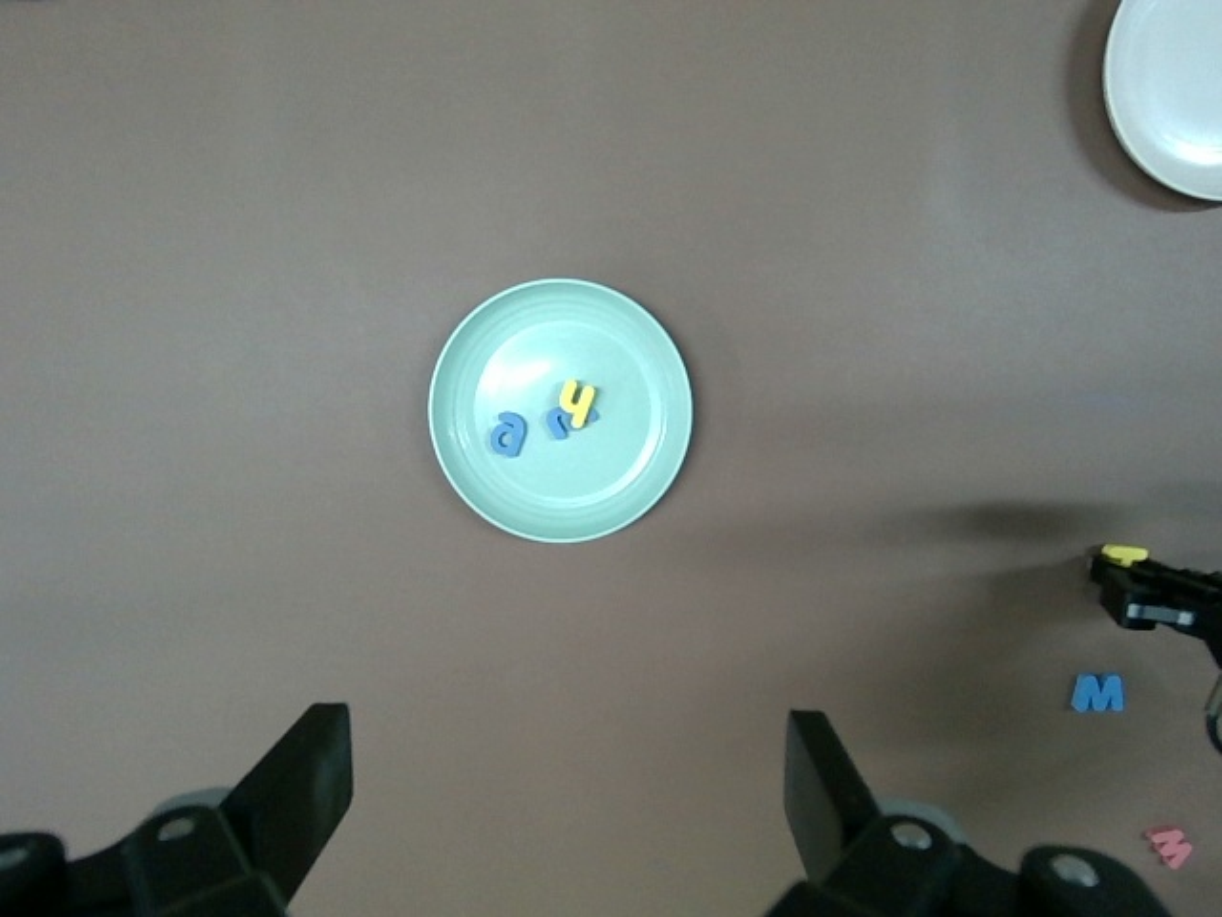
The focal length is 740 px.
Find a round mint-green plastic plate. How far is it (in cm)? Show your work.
Pixel: (541, 335)
Edge pixels: (430, 410), (692, 410)
Size in pixels = 692 - 430 = 262 px
True size ≈ 19.9 cm
Distance from the camera = focal length × true size / size in pixels = 740 × 19.9 / 262 = 56.2 cm
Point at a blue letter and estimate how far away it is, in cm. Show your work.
Pixel: (1093, 696)
Edge pixels: (1074, 693), (1121, 693)
Size in pixels = 1121 - 1074 = 47 px
True size ≈ 3.9 cm
Distance from the camera = focal length × true size / size in pixels = 740 × 3.9 / 47 = 61.4 cm
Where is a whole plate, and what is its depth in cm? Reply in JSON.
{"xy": [1165, 42], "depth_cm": 54.2}
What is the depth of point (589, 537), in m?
0.570
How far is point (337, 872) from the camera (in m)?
0.635
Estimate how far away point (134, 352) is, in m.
0.581
